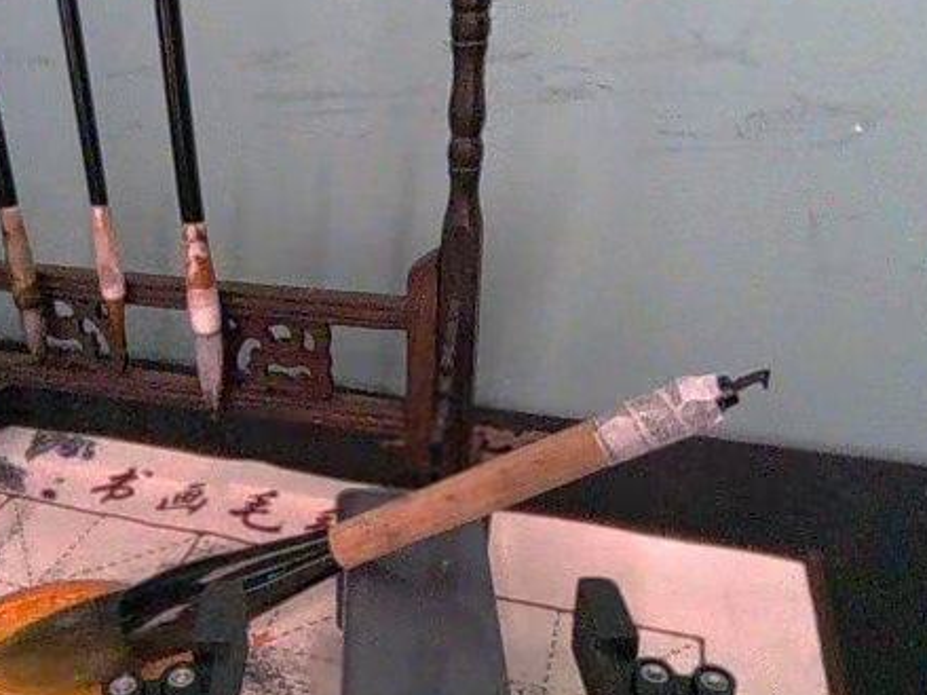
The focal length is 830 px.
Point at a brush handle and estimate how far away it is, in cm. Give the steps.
Position in the image: (680, 410)
Endpoints: (330, 544), (725, 393)
Size in the image = √((725 - 330)² + (544 - 393)²) = 423 px
Real size ≈ 11.5 cm
Depth = focal length · real size / size in the image = 830 · 11.5 / 423 = 22.6 cm
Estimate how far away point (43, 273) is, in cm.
34.8
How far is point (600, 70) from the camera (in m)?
0.365
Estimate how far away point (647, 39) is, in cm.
35.4
